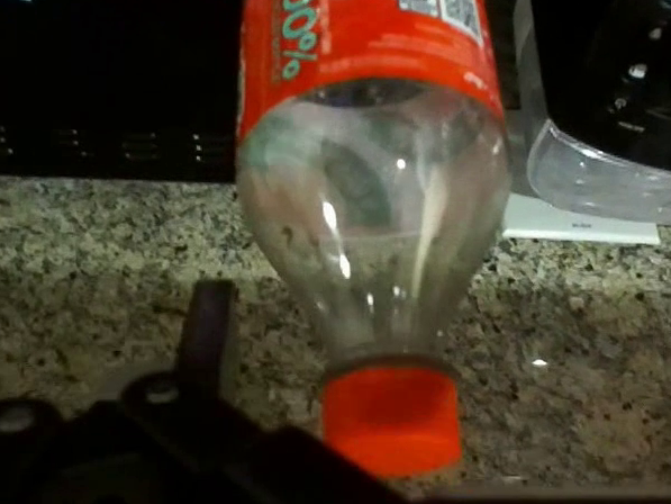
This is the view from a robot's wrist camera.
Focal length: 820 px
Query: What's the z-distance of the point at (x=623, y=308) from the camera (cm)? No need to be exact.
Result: The depth is 56 cm.
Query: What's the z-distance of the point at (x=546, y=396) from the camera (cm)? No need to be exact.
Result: The depth is 52 cm.
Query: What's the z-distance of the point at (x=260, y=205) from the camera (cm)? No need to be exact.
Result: The depth is 20 cm.
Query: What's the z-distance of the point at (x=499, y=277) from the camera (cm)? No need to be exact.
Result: The depth is 56 cm.
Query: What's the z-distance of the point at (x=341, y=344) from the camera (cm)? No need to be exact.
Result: The depth is 18 cm.
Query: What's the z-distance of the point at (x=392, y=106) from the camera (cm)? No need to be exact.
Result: The depth is 19 cm.
